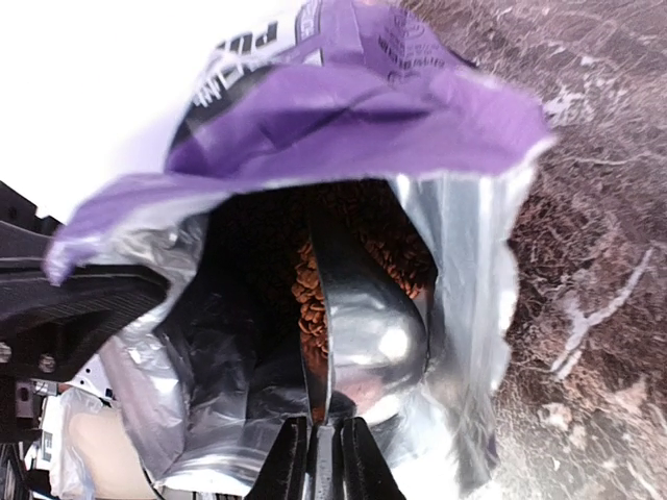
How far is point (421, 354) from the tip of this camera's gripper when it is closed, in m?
0.036

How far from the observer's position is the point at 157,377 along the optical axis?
131 mm

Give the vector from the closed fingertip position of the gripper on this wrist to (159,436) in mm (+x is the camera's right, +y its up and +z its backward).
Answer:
(-74, -32, -41)

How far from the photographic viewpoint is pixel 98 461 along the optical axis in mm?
531

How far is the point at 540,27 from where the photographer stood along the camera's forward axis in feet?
0.572

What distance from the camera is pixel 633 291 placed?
0.111 m

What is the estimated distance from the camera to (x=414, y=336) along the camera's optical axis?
0.098 meters

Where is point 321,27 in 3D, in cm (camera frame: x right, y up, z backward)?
(-0.1, 9.9, -13.8)

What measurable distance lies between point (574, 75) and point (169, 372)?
0.254 m

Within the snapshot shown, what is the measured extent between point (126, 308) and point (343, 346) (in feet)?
0.197

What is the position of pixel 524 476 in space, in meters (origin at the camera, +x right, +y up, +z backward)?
(0.093, -0.105, -0.125)

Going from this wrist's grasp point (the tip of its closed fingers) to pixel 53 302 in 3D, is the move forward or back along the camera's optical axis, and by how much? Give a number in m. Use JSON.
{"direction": "back", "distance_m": 0.021}

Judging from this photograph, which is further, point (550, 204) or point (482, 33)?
point (482, 33)

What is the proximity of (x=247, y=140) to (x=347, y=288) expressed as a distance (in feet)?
0.160

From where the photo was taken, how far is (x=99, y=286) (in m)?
0.077

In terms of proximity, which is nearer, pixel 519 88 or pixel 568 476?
pixel 568 476

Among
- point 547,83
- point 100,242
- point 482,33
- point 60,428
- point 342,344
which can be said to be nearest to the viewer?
point 100,242

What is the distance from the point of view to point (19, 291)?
0.069 meters

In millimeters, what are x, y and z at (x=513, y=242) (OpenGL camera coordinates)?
(100, 5, -171)

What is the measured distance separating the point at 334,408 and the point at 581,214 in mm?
144

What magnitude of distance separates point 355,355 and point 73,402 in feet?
2.605

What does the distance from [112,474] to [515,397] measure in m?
0.760

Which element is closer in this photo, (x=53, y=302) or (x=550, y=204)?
(x=53, y=302)

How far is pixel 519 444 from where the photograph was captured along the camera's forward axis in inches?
5.26

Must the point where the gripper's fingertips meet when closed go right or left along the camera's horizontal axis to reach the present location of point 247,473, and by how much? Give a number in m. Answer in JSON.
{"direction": "left", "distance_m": 0.031}

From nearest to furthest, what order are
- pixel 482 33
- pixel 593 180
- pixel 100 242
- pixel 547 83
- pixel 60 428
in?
pixel 100 242 → pixel 593 180 → pixel 547 83 → pixel 482 33 → pixel 60 428

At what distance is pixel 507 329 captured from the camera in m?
0.161
